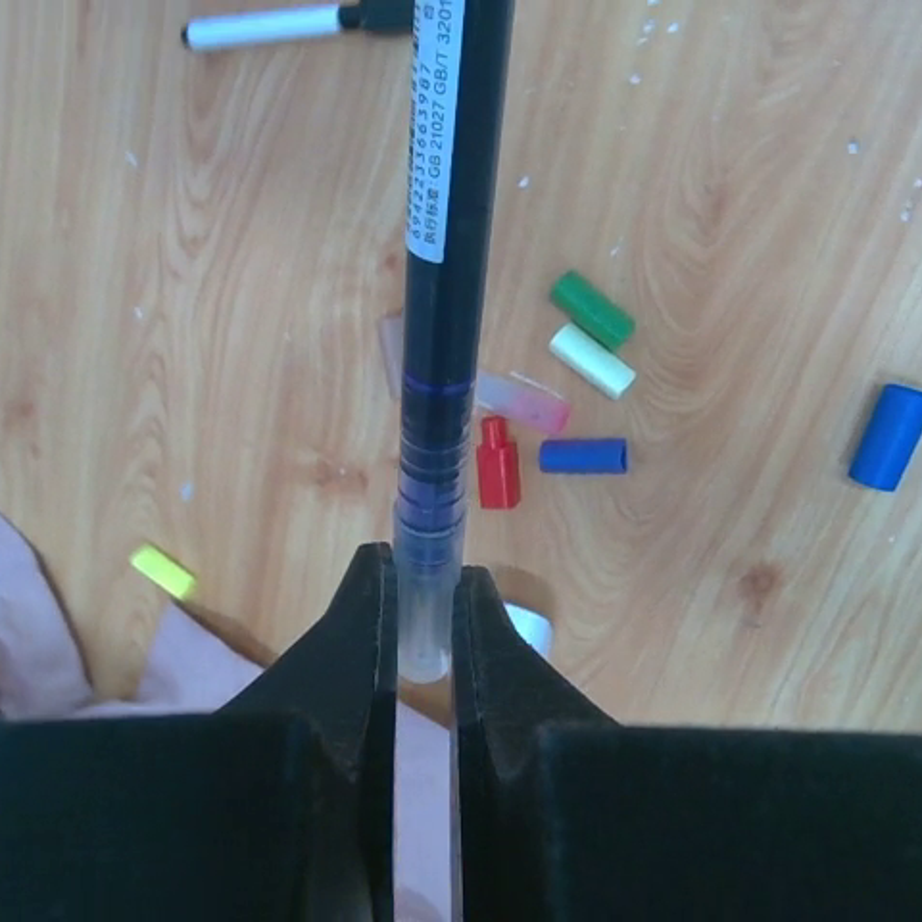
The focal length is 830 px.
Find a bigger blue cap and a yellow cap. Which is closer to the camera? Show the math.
Bigger blue cap: pixel (905, 404), depth: about 24.7 cm
Yellow cap: pixel (154, 565), depth: about 39.2 cm
Comparison: 24.7 < 39.2
Answer: bigger blue cap
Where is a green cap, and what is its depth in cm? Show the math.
Pixel: (594, 312)
Edge pixels: (556, 282), (626, 339)
Apparent size = sqrt((626 - 556)^2 + (339 - 282)^2) = 90 px
True size: about 3.1 cm
Distance = focal length * true size / apparent size = 830 * 3.1 / 90 = 28.6 cm
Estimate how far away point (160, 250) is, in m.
0.36
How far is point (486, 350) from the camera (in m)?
0.31
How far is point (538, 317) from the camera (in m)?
0.30
